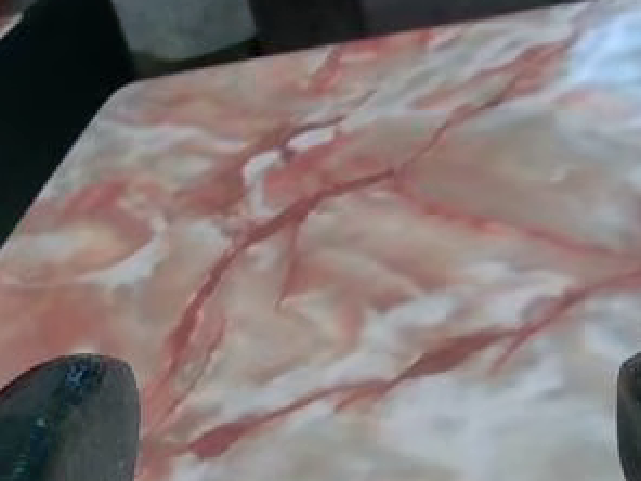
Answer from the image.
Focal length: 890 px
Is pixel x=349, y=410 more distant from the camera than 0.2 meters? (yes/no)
yes
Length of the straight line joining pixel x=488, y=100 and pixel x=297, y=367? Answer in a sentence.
The vector from pixel x=488, y=100 to pixel x=297, y=367 has a length of 0.224 meters.
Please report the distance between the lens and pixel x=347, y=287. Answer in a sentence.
The picture puts pixel x=347, y=287 at a depth of 0.385 meters.
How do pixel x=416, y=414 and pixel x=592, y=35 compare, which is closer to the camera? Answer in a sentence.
From the camera's viewpoint, the closer of pixel x=416, y=414 and pixel x=592, y=35 is pixel x=416, y=414.
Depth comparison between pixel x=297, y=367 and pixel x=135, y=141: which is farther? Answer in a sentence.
Depth comparison of pixel x=297, y=367 and pixel x=135, y=141: the farther is pixel x=135, y=141.
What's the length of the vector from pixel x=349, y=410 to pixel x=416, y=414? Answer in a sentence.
The segment joining pixel x=349, y=410 and pixel x=416, y=414 has a length of 0.026 meters.
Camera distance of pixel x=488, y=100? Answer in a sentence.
Pixel x=488, y=100 sits 0.500 meters from the camera.
